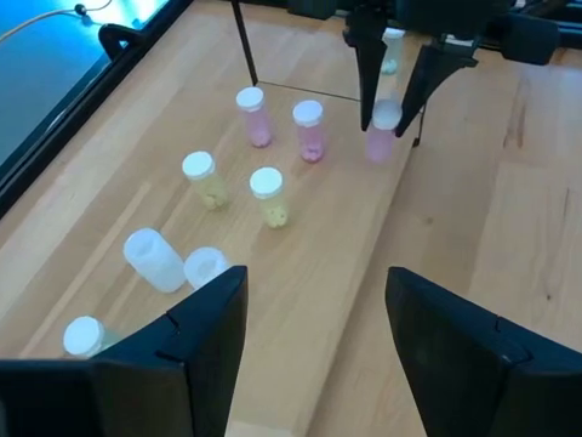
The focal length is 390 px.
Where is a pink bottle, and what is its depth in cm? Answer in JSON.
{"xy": [249, 98], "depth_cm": 37.2}
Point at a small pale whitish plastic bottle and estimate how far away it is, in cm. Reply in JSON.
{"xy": [198, 165], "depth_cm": 33.7}
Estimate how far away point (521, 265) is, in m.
0.36
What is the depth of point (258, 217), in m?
0.38
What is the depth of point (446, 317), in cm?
7.4
